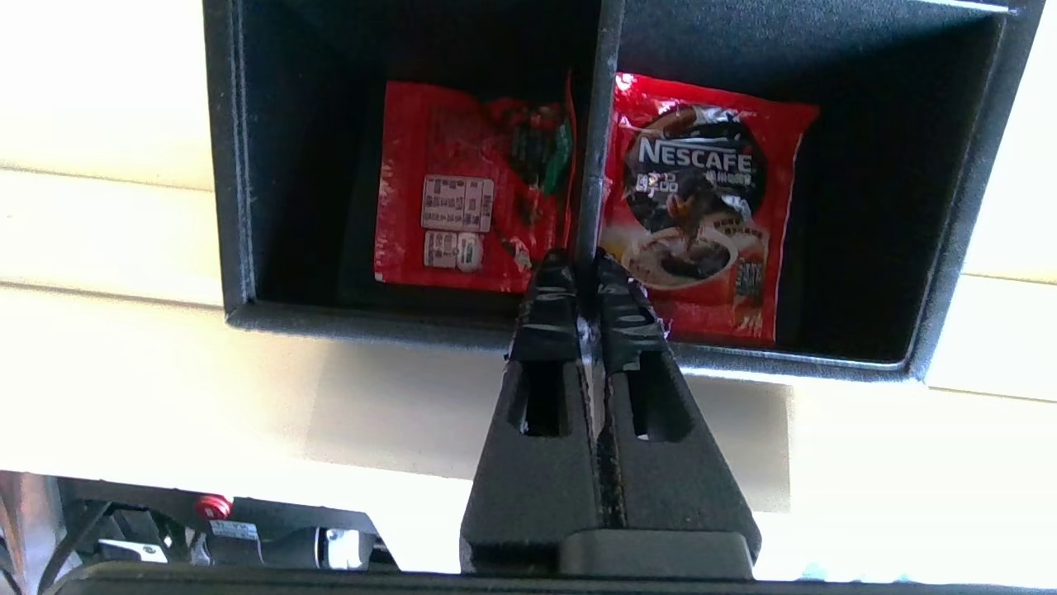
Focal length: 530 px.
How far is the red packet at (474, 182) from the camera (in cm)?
16.4
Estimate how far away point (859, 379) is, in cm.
12.7
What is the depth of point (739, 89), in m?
0.151
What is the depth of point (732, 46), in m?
0.132
